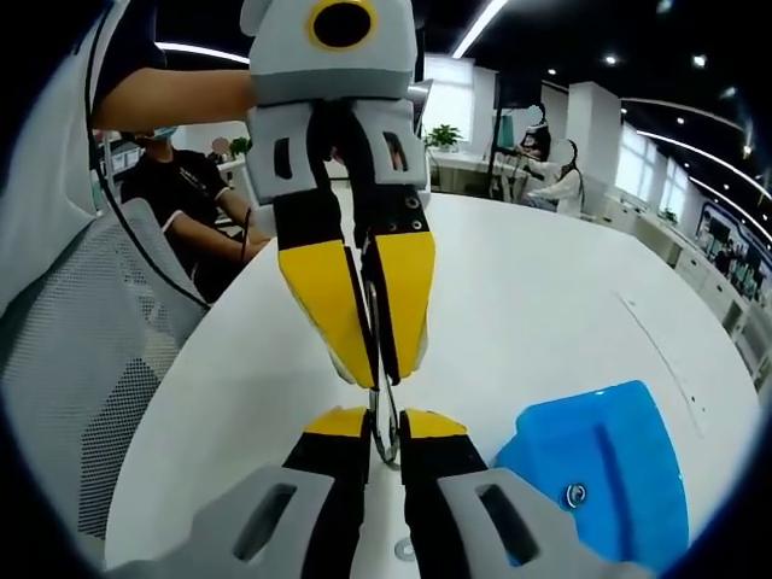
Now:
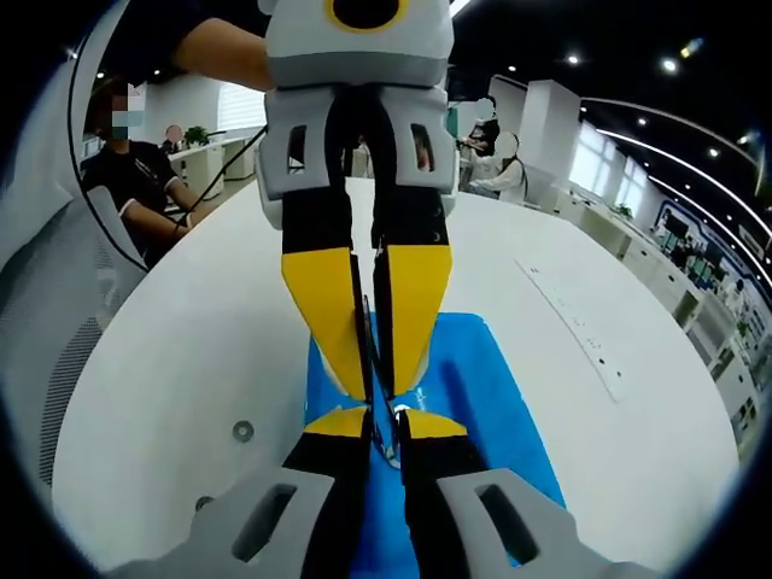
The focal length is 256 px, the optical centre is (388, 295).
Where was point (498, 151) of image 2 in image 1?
[555, 159]
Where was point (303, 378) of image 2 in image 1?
hidden
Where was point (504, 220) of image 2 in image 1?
[588, 241]
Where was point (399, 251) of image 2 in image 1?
moved
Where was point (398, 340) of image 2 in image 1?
moved
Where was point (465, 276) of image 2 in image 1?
[586, 318]
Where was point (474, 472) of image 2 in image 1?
on the gripper
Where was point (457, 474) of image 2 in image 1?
on the gripper
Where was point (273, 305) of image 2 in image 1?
hidden
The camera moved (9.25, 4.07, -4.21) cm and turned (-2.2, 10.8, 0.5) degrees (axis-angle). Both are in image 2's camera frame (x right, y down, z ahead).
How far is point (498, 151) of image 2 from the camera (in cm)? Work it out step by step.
In image 1: (555, 159)
Lens distortion: too large to triangulate
Estimated depth ~ 181.7 cm
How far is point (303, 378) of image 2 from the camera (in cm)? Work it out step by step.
In image 1: hidden, so can't triangulate
Estimated depth ~ 17.9 cm
